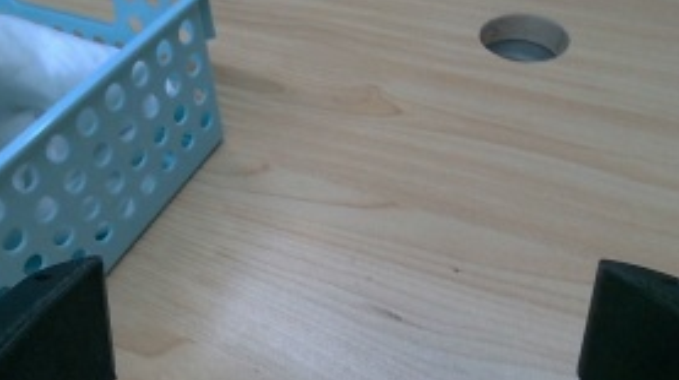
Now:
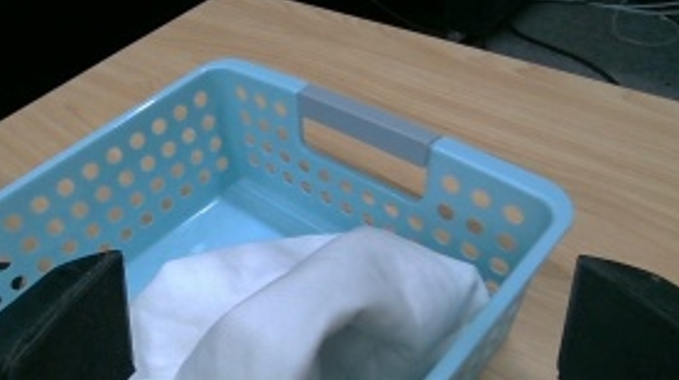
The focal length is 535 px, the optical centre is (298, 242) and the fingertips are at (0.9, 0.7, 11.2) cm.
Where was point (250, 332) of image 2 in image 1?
out of view
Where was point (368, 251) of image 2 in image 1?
[2, 23]
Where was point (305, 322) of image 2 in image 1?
out of view
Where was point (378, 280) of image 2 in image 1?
out of view
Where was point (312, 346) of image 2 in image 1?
out of view
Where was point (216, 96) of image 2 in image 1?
out of view
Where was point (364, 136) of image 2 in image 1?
out of view
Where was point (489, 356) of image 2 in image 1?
[204, 156]
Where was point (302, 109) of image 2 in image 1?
out of view
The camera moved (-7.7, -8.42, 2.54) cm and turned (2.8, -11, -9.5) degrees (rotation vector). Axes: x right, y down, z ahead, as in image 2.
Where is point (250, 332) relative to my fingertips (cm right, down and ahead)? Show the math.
Match in image 1: out of view, so can't triangulate
Depth by eye ≈ 14.6 cm
Right of the camera = (x - centre x) × depth / focal length = (250 - 298) × 14.6 / 535 = -1.3 cm
Down from the camera = (y - centre y) × depth / focal length = (332 - 242) × 14.6 / 535 = 2.5 cm
From the fingertips = (right, down, depth) - fingertips = (-1.3, 2.5, 14.6) - (0.9, 0.7, 11.2) = (-2.2, 1.8, 3.4) cm
Between the fingers? no
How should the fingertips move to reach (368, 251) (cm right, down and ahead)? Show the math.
Match in image 1: (2, 23)
Lens distortion: small
Without the rotation = (2, 23) rotated by (-2.8, 11, 9.5) degrees = (162, 34)
Parallax in y = 34 - 251 = -217 px
Pixels from centre = 34 - 242 = -208 px
Depth = (focal length × move down - pixels from centre × move ahead) / parallax = (535 × (-8.42) - (-208) × 2.54) / (-217) = (-4504.7 - (-528.32)) / (-217) = -3976.38 / (-217) = 18.3 cm
Right of the camera = (x - centre x) × depth / focal length = (368 - 298) × 18.3 / 535 = 2.4 cm
Down from the camera = (y - centre y) × depth / focal length = (251 - 242) × 18.3 / 535 = 0.3 cm
From the fingertips = (right, down, depth) - fingertips = (2.4, 0.3, 18.3) - (0.9, 0.7, 11.2) = (1.5, -0.4, 7.1) cm
Between the fingers? no
